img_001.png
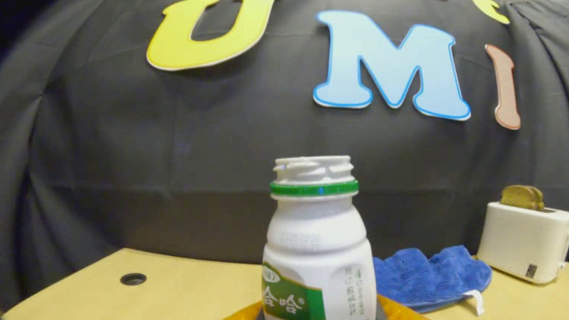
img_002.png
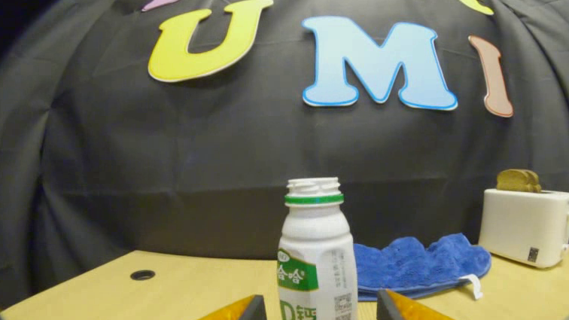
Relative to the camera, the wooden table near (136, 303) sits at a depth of twenty-seven centimetres.
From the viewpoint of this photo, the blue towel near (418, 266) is thirty-one centimetres away.
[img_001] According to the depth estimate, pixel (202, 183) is forty-nine centimetres from the camera.
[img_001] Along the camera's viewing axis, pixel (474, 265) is thirty-two centimetres out.
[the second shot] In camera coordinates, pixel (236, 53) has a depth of fifty-six centimetres.
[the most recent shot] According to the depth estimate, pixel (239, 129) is fifty-four centimetres from the camera.
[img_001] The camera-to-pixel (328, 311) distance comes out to eight centimetres.
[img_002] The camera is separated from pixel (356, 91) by fifty-two centimetres.
